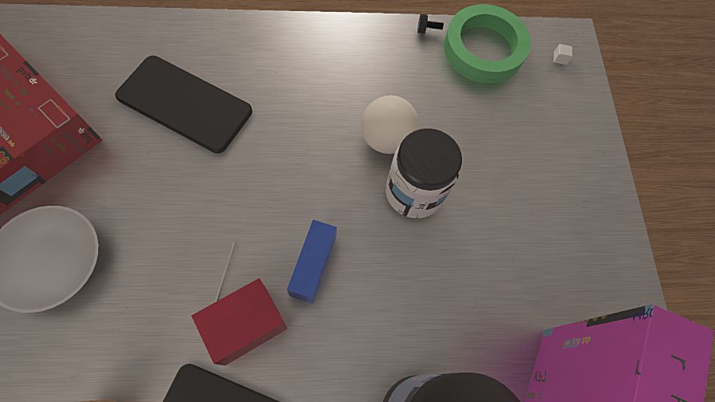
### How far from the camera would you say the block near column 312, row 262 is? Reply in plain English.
It's about 47 centimetres away.

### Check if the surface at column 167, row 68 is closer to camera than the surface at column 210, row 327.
Nope.

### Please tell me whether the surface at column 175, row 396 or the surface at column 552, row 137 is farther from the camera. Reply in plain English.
The more distant is the surface at column 552, row 137.

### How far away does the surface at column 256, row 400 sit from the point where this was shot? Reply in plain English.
45 centimetres.

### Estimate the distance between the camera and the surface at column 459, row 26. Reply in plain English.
61 centimetres.

